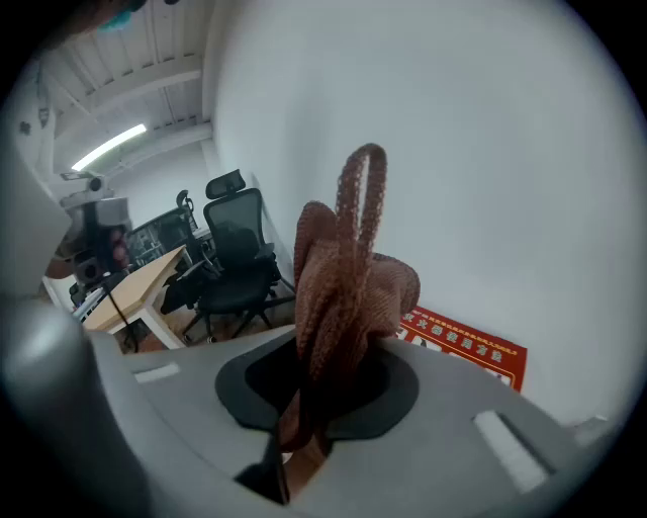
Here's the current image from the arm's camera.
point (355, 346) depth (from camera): 6.7 centimeters.
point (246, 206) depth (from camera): 93.5 centimeters.
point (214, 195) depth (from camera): 88.1 centimeters.
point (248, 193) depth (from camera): 91.8 centimeters.
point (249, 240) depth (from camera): 97.7 centimeters.
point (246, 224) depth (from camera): 95.7 centimeters.
